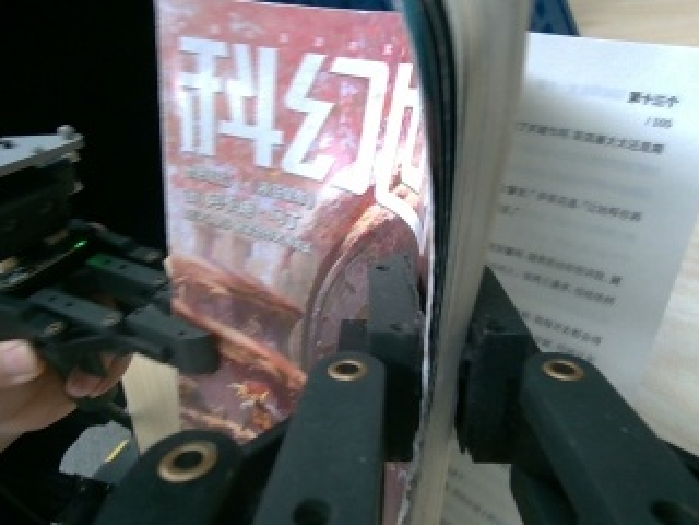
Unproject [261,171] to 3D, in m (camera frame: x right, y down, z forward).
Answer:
(-0.032, -0.034, 0.179)

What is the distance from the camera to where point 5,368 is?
0.773ft

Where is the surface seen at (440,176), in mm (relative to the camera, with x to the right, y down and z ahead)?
(13, -13, 69)

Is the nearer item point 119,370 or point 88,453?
point 119,370

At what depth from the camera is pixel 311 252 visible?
0.575 feet

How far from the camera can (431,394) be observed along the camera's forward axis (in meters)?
0.08

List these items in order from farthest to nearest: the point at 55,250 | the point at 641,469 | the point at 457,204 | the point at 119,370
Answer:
the point at 119,370 → the point at 55,250 → the point at 457,204 → the point at 641,469

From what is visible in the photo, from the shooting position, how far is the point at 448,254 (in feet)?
0.24

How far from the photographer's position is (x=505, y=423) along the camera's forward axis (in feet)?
0.26

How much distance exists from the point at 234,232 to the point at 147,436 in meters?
0.26

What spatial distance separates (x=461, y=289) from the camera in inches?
3.12

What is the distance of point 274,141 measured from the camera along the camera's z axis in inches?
6.79

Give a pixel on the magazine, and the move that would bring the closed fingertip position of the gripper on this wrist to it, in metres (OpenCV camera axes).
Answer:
[282, 219], offset (-0.041, -0.022, 0.067)

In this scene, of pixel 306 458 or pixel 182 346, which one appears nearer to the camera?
pixel 306 458

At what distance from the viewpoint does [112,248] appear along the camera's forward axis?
0.27m

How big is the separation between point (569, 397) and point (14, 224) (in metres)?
0.26

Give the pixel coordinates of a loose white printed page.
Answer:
(610,197)

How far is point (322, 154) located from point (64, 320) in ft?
0.49

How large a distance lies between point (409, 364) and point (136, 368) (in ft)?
1.43
